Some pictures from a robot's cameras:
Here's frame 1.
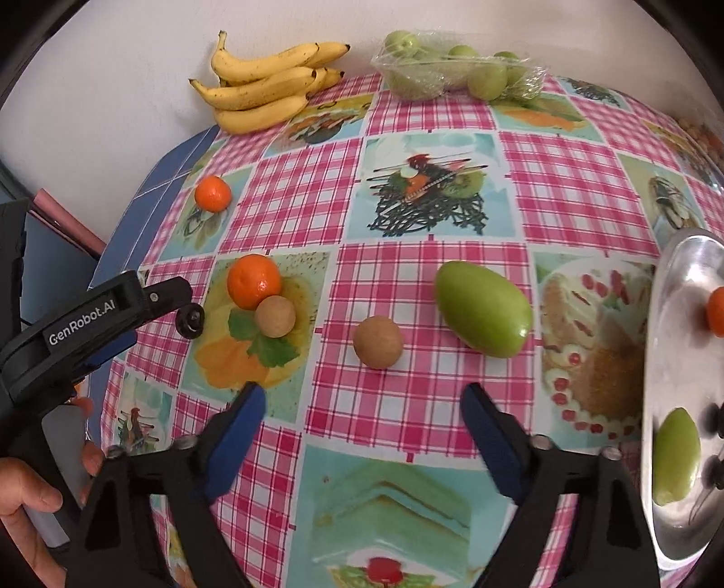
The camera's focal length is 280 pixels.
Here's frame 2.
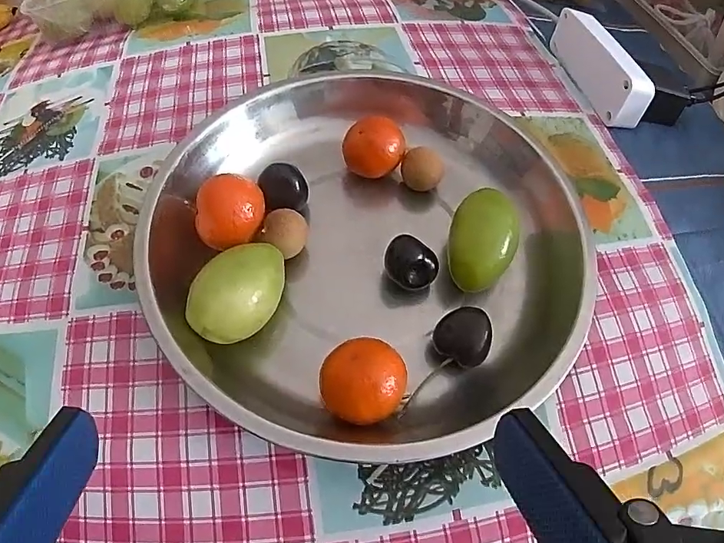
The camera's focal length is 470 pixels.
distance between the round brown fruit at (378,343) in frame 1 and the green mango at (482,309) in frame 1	0.051 metres.
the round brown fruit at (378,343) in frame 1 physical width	0.027 metres.
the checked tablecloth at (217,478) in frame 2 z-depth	0.194 metres.
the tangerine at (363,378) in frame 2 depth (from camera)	0.183 metres.
